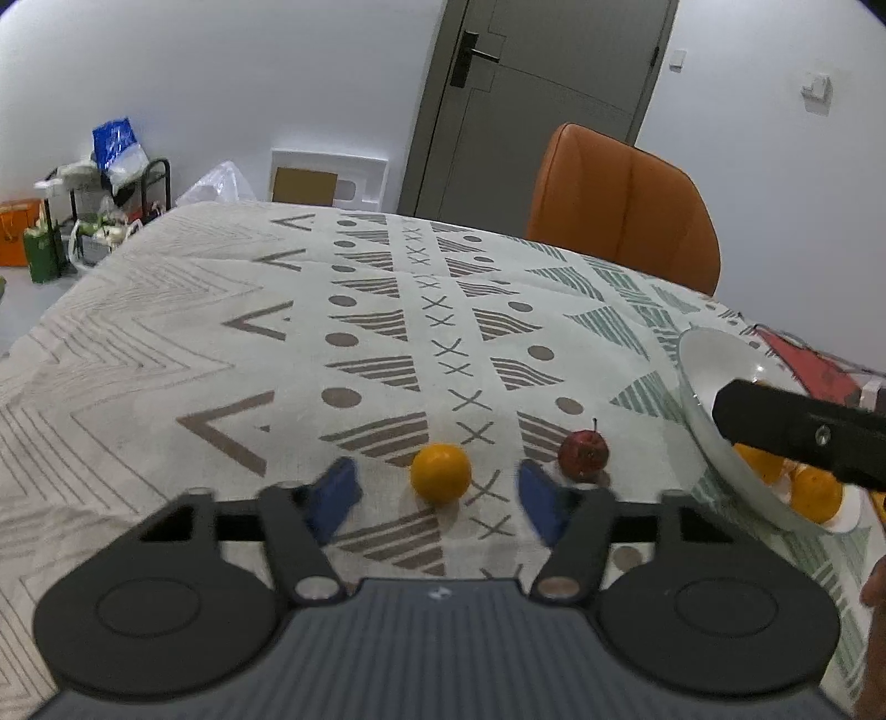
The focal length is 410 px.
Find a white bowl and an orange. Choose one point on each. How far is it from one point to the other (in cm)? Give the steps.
White bowl: pixel (715, 366), depth ~ 28.3 cm
Orange: pixel (441, 472), depth ~ 15.6 cm
Difference across the image ~ 23.0 cm
Depth difference = 28.3 - 15.6 = 12.7 cm
Straight-line distance = sqrt(difference across the image**2 + depth difference**2) = sqrt(23.0**2 + 12.7**2) = 26.3 cm
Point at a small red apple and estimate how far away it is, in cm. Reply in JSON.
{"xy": [583, 456], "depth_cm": 18.4}
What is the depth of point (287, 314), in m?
0.23
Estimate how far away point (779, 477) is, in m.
0.20
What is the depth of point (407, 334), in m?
0.25
